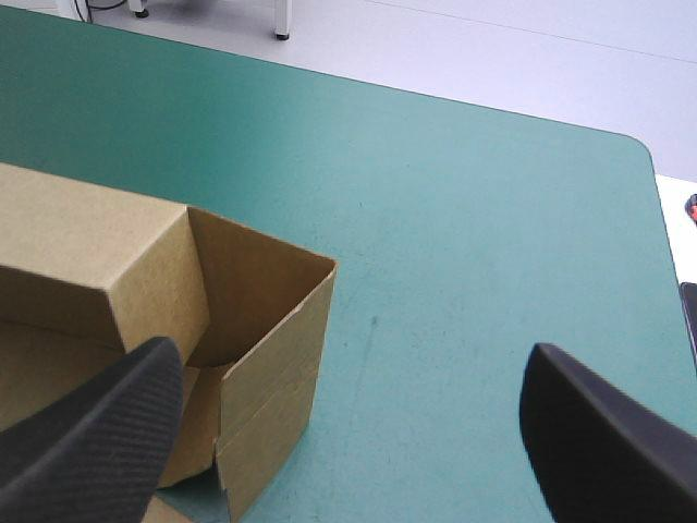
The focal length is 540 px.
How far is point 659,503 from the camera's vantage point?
2.85 inches

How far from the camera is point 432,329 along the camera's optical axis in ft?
1.69

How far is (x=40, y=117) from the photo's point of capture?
62.1 cm

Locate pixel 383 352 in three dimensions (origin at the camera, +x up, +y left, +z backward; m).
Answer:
(-0.107, -0.033, -0.494)

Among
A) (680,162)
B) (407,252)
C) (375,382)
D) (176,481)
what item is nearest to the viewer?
(176,481)

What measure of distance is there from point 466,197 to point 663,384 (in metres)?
0.27

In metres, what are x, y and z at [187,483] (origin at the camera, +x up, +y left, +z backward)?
(-0.187, 0.121, -0.411)

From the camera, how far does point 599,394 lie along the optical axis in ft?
0.31

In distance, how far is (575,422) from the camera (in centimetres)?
9.7

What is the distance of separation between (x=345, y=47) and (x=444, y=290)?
6.500 feet

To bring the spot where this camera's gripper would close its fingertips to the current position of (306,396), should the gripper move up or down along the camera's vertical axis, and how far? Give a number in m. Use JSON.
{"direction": "down", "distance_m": 0.088}

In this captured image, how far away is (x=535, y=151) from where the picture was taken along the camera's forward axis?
68.3 centimetres

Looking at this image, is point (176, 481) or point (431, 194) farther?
point (431, 194)

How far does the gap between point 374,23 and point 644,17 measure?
1.39 meters

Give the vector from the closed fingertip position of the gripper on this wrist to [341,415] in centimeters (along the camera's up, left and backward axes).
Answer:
(-11.9, 0.6, -33.2)

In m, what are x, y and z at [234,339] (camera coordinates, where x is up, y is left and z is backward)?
(-0.083, 0.091, -0.433)

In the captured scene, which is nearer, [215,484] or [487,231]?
[215,484]

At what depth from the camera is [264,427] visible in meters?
0.35

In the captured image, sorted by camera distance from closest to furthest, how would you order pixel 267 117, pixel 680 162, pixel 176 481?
1. pixel 176 481
2. pixel 267 117
3. pixel 680 162

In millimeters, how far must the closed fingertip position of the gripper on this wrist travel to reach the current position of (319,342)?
250

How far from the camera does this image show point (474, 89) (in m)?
2.22

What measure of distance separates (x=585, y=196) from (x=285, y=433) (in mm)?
454

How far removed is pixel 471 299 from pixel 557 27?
2.45 m

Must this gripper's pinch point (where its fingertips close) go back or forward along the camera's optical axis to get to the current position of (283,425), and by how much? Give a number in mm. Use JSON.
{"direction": "forward", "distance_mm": 261}

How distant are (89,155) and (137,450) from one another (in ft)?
1.86

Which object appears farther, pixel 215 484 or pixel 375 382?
pixel 375 382

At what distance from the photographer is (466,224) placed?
1.957 feet
